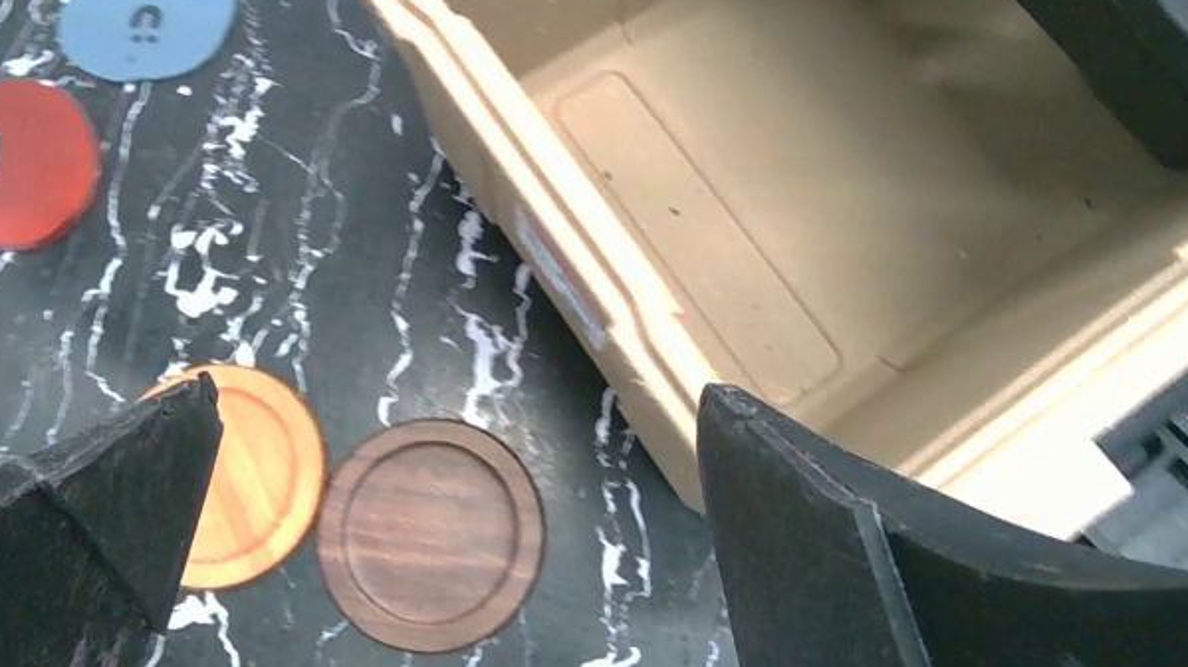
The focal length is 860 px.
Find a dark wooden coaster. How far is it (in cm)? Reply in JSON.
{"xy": [433, 525], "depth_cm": 33.8}
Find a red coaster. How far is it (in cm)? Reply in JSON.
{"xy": [12, 207], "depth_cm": 38.5}
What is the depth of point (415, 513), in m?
0.339
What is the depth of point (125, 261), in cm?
37.9
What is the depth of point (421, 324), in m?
0.366
